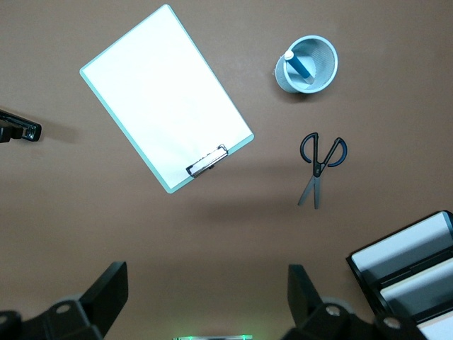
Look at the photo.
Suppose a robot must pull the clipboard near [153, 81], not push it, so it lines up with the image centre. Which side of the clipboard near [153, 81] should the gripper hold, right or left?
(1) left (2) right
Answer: (2)
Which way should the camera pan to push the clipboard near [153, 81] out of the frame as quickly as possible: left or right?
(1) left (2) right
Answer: (2)
